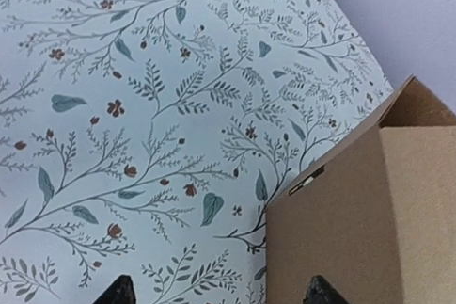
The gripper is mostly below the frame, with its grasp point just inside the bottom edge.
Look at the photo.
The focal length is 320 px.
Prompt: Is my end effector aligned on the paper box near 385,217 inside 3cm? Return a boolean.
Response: False

